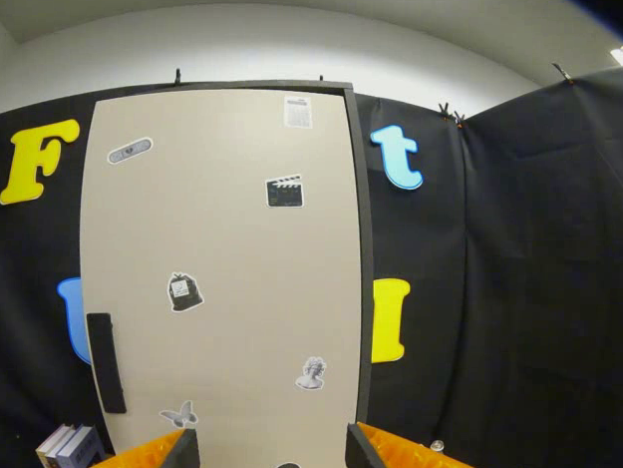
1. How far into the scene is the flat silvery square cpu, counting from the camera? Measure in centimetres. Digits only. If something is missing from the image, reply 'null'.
null
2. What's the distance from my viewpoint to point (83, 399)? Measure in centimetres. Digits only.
60.8
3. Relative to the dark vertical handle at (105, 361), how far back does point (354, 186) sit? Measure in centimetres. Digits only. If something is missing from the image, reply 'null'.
10.3
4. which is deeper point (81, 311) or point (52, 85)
point (52, 85)
